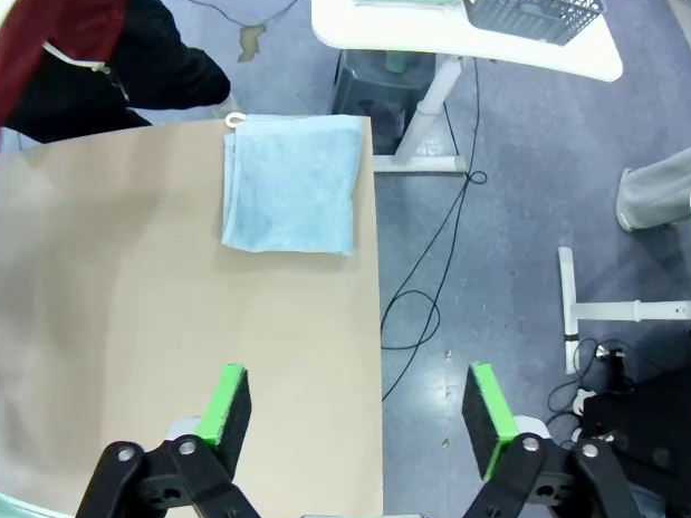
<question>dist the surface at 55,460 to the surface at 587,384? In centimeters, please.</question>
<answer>approximately 174.1 cm</answer>
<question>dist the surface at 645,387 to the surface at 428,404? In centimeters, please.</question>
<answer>approximately 88.0 cm</answer>
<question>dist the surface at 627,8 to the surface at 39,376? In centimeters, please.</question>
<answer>approximately 309.4 cm</answer>
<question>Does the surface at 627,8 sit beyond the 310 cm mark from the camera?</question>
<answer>no</answer>
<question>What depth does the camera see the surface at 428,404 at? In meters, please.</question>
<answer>approximately 1.362 m</answer>
